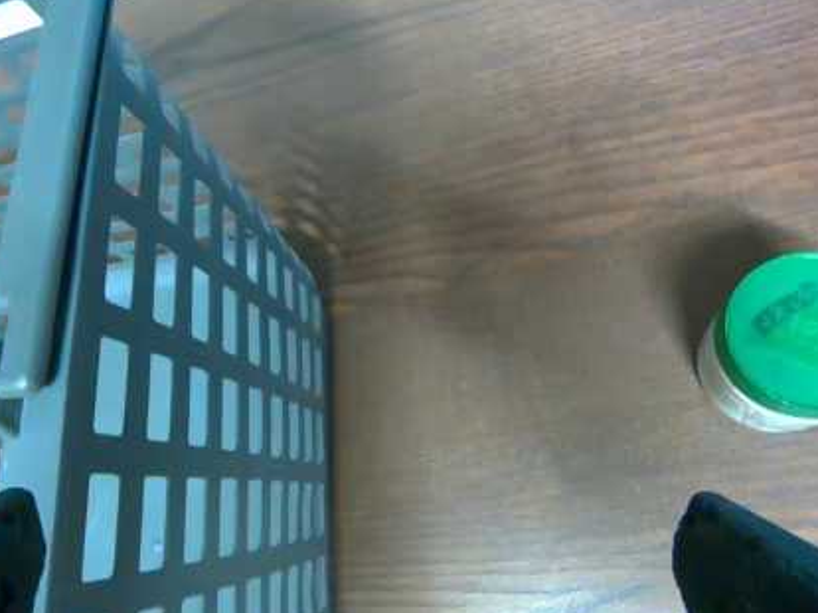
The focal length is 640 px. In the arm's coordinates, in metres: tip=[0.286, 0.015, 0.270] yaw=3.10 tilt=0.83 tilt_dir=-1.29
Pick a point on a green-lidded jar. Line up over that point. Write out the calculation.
Green-lidded jar: at (811, 341)
Going straight down, the gripper lands at: (523, 517)
Error right in the picture ≈ 0.123 m
Error up in the picture ≈ 0.066 m
Picture right, in the arm's axes = (cos(yaw), sin(yaw)) = (cos(3.10), sin(3.10)) = (-0.999, 0.042)
Picture up, in the arm's axes = (-sin(yaw), cos(yaw)) = (-0.042, -0.999)
Move = error right × picture right + error up × picture up = 0.123 × (-0.999, 0.042) + 0.066 × (-0.042, -0.999) = (-0.126, -0.061) m
Goal = tip + move = (0.286, 0.015) + (-0.126, -0.061) = (0.160, -0.046) m
Length of the move = √((-0.126)² + (-0.061)²) = 0.140 m
Lined up to begin with (within 0.02 m)? 0.140 ≥ 0.02, so no
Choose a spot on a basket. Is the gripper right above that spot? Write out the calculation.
Basket: at (14, 269)
Going straight down, the gripper lands at: (523, 517)
Error right in the picture ≈ -0.074 m
Error up in the picture ≈ 0.049 m
Picture right, in the arm's axes = (cos(yaw), sin(yaw)) = (cos(3.10), sin(3.10)) = (-0.999, 0.042)
Picture up, in the arm's axes = (-sin(yaw), cos(yaw)) = (-0.042, -0.999)
Move = error right × picture right + error up × picture up = -0.074 × (-0.999, 0.042) + 0.049 × (-0.042, -0.999) = (0.072, -0.052) m
Goal = tip + move = (0.286, 0.015) + (0.072, -0.052) = (0.358, -0.037) m
Length of the move = √(0.072² + (-0.052)²) = 0.089 m
Lined up (within 0.02 m)? 0.089 ≥ 0.02, so no
